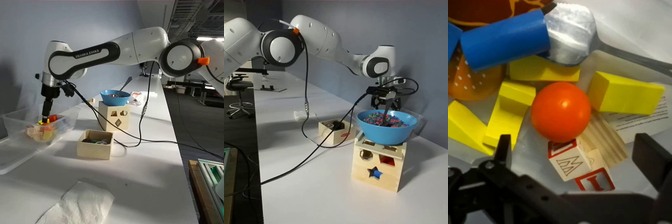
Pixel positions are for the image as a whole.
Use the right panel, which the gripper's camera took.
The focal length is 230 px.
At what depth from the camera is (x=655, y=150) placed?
0.140 m

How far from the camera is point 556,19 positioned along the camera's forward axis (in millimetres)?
174

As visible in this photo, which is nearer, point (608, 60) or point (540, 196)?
point (540, 196)

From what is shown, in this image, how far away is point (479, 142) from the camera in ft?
0.654

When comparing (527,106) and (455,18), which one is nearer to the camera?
(455,18)

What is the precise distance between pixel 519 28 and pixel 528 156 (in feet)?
0.514

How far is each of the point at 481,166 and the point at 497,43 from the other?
0.271 feet

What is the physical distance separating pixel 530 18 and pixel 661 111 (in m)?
0.152

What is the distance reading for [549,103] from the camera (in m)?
0.182

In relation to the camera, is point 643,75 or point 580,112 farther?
point 643,75

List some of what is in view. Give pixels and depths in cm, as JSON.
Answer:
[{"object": "orange ball", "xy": [561, 112], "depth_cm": 18.1}, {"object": "metal spoon", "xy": [653, 63], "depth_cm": 20.7}]

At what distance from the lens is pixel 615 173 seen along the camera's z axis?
0.281 metres

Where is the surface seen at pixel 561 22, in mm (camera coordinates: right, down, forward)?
(0, -68, 175)

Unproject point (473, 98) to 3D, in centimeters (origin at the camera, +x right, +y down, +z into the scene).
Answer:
(-7.7, -1.2, 19.6)

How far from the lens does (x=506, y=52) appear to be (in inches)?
6.02

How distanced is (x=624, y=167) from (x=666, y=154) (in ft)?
0.485

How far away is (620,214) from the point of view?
0.087 meters

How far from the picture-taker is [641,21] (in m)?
0.204
